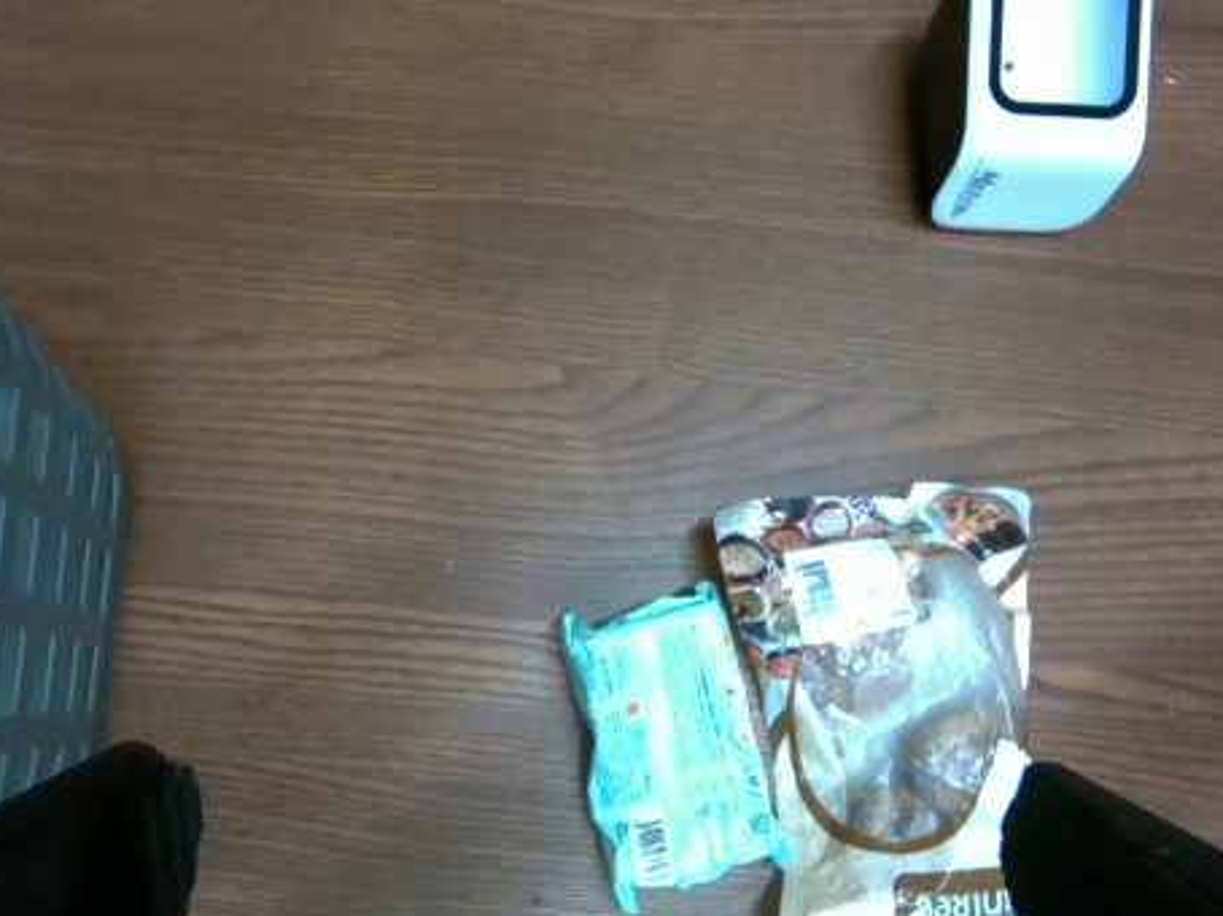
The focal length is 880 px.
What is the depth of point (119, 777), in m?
0.086
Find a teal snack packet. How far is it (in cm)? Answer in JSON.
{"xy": [680, 804], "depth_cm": 36.0}
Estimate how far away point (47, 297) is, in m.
0.414
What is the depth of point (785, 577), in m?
0.373
